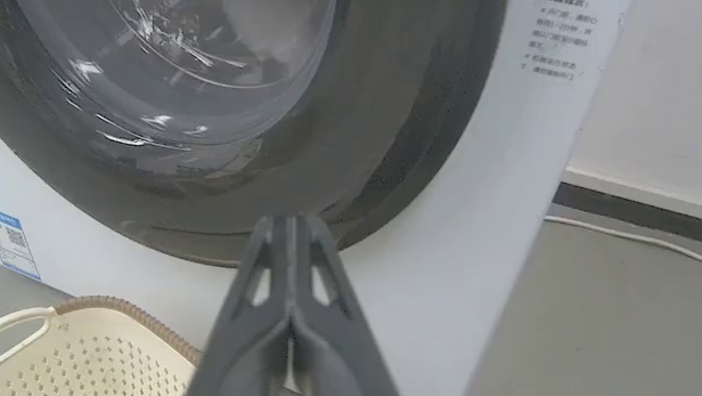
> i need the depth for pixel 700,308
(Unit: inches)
33.3
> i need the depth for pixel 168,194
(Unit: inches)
17.1
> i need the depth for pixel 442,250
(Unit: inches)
17.1
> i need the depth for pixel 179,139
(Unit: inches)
17.6
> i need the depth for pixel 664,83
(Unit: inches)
33.2
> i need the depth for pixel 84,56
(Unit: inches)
18.6
